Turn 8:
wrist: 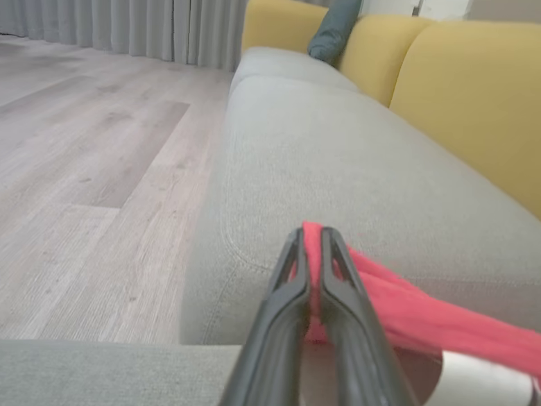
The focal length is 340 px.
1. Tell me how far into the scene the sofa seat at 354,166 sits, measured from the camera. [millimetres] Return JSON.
{"value_mm": 533}
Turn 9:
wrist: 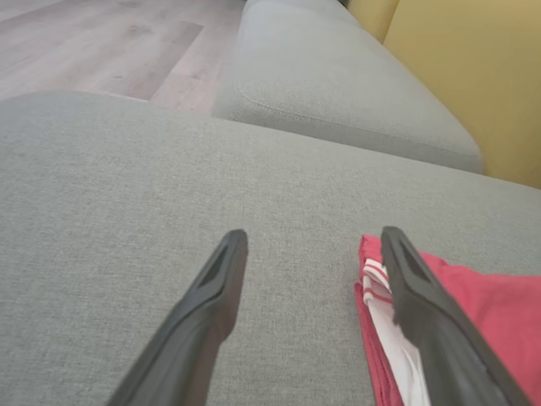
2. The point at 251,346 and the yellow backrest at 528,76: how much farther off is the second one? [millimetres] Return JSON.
{"value_mm": 439}
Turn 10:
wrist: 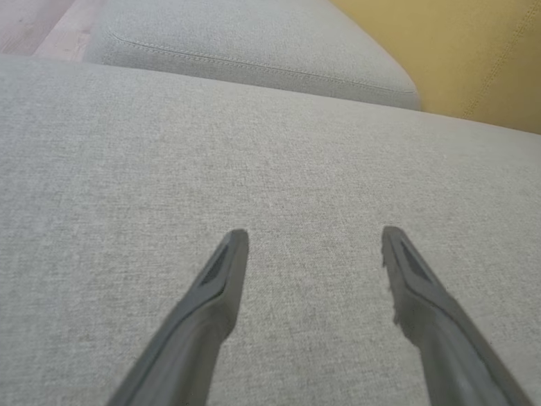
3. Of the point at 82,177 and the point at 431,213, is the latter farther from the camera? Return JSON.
{"value": true}
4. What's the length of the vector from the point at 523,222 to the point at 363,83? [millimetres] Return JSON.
{"value_mm": 386}
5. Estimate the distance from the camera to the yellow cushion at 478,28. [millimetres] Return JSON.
{"value_mm": 538}
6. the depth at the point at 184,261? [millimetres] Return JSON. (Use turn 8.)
{"value_mm": 846}
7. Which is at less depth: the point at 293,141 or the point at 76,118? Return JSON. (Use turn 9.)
{"value": "point at 76,118"}
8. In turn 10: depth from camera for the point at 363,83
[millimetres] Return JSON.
{"value_mm": 554}
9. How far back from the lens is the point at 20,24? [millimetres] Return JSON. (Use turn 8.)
{"value_mm": 3136}
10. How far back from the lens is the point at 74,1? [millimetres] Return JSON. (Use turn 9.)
{"value_mm": 2009}
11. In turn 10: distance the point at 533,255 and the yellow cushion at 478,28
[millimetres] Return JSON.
{"value_mm": 502}
